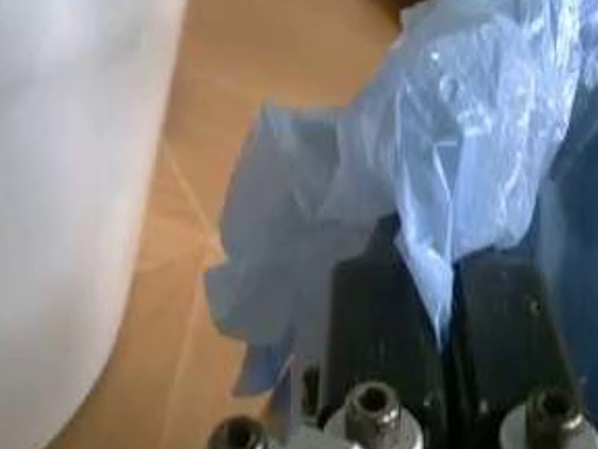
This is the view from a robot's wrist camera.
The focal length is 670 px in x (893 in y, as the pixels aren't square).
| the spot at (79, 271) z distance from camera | 34.8 cm |
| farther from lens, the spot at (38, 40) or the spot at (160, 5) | the spot at (160, 5) |
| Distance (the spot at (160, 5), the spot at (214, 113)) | 33.6 cm |
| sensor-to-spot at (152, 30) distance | 29.9 cm |
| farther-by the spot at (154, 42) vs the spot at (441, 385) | 20.8 cm |
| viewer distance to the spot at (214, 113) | 63.0 cm |
